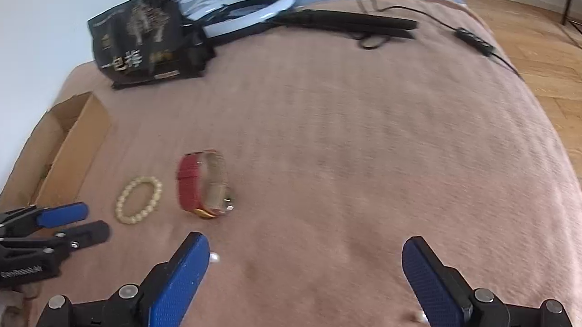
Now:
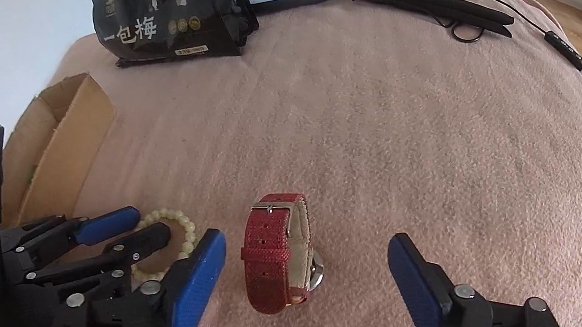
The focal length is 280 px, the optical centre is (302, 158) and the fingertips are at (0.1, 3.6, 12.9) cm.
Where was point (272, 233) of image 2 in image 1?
[190, 169]
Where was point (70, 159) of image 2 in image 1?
[79, 153]
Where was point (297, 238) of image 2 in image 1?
[217, 181]
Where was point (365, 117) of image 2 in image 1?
[274, 110]
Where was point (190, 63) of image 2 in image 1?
[166, 84]
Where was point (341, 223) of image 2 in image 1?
[247, 173]
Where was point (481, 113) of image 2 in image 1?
[363, 98]
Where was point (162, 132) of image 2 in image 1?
[145, 131]
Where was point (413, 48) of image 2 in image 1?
[321, 59]
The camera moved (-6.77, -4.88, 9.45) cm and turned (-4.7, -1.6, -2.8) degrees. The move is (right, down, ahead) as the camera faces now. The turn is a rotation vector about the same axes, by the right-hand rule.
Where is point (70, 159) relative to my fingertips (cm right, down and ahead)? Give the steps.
Match in image 1: (79, 153)
Lens distortion: too large to triangulate
Estimated depth ≈ 20.4 cm
Right of the camera ≈ -22.7 cm
Down from the camera ≈ 0.1 cm
From the fingertips = (right, down, depth) - fingertips = (-22.7, 0.1, 20.4) - (0.1, 3.6, 12.9) = (-22.8, -3.5, 7.5) cm
Would closing now pinch that exact spot? no
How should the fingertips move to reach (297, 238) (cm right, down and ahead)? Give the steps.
Match in image 1: (217, 181)
Lens distortion: small
Without the rotation = (217, 181) rotated by (4.7, 1.6, 2.8) degrees = (225, 154)
Shift in y = 154 - 238 = -84 px
Pixels from centre = 154 - 158 = -4 px
Depth = (focal length · move down - pixels from centre · move ahead) / shift = (280 · (-4.88) - (-4) · 9.45) / (-84) = (-1366.4 - (-37.8)) / (-84) = -1328.6 / (-84) = 15.8 cm
Right of the camera = (x - centre x) · depth / focal length = (297 - 302) · 15.8 / 280 = -0.3 cm
Down from the camera = (y - centre y) · depth / focal length = (238 - 158) · 15.8 / 280 = 4.5 cm
From the fingertips = (right, down, depth) - fingertips = (-0.3, 4.5, 15.8) - (0.1, 3.6, 12.9) = (-0.4, 0.9, 2.9) cm
Would closing now pinch that exact spot? no
